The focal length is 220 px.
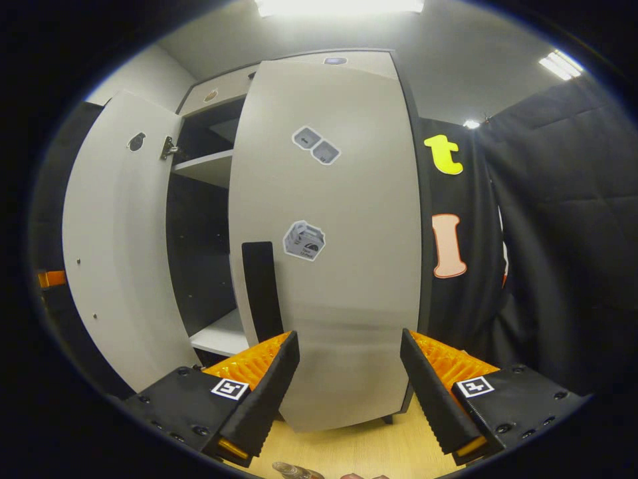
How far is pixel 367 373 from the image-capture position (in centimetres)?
28.8

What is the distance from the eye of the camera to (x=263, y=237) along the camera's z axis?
0.930 ft

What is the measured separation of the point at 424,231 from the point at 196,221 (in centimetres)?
52.3

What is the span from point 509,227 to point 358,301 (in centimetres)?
88.4

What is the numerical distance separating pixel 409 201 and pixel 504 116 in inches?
38.65

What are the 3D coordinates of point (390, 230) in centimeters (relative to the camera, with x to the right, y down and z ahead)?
(9.5, -1.4, 27.2)

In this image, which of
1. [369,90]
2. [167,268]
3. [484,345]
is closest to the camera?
[369,90]

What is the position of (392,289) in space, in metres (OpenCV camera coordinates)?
(0.101, 0.079, 0.277)

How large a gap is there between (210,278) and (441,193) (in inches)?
38.06

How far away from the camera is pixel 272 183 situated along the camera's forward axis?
27.9 centimetres

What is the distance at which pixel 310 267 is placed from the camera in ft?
0.922

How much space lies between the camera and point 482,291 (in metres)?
0.742

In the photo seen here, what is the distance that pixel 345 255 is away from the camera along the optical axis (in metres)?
0.278

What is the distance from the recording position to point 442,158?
844 mm

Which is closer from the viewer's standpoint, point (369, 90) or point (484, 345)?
point (369, 90)

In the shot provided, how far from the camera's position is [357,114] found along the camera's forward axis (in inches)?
10.50

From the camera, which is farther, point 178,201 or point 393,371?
point 178,201

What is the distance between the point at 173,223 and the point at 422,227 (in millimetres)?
511

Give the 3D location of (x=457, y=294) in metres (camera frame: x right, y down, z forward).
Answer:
(0.603, 0.277, 0.766)

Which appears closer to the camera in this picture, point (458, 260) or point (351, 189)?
point (351, 189)

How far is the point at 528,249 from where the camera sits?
54.6cm

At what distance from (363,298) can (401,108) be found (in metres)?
0.340

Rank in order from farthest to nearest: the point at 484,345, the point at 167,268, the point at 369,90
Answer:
the point at 484,345, the point at 167,268, the point at 369,90
